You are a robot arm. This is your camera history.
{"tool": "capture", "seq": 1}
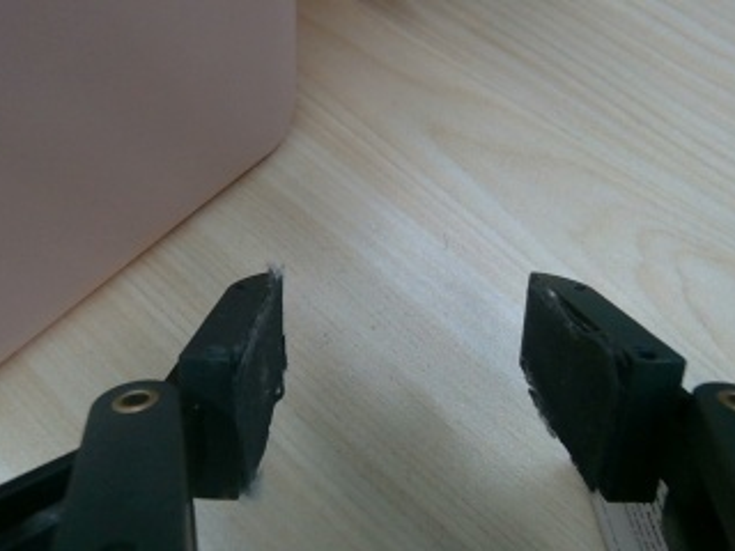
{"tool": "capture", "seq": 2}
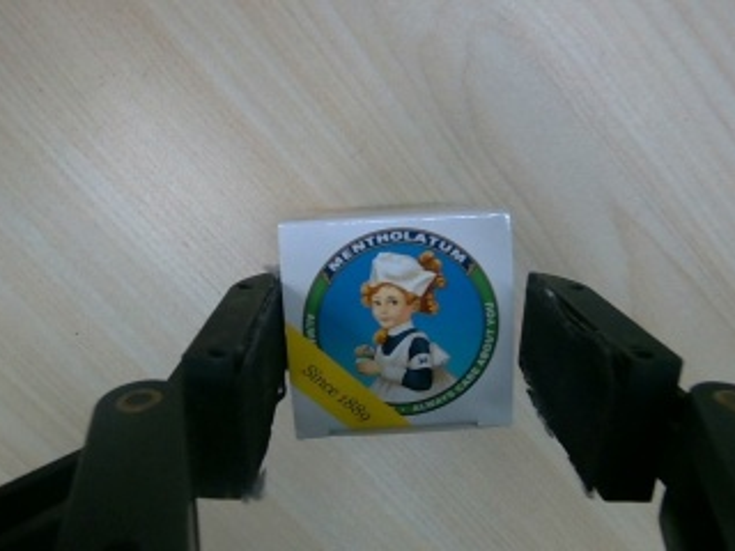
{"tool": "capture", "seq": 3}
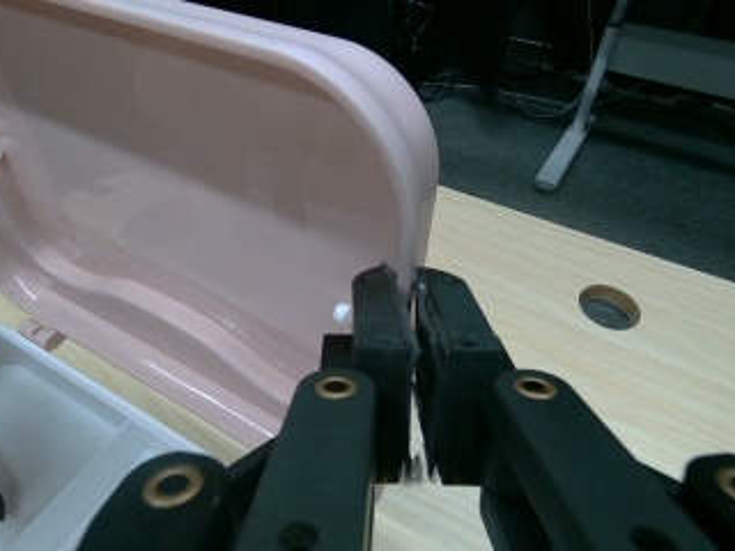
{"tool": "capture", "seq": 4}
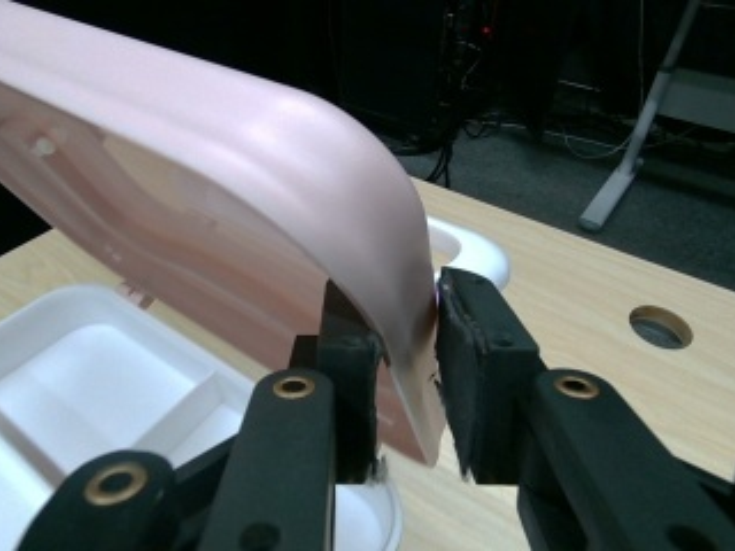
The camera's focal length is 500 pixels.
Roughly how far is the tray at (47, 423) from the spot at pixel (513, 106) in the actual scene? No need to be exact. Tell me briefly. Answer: Looks like 1998 millimeters.
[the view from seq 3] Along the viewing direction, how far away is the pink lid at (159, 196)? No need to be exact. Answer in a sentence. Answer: It's roughly 192 millimeters from the lens.
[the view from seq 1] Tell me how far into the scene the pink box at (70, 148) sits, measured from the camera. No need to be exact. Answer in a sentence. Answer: The camera is 97 millimeters from the pink box at (70, 148).
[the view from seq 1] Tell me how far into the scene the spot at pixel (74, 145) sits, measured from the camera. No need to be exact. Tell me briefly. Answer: About 98 millimeters.
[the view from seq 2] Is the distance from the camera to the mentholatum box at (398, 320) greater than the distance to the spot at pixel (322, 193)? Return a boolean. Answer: False
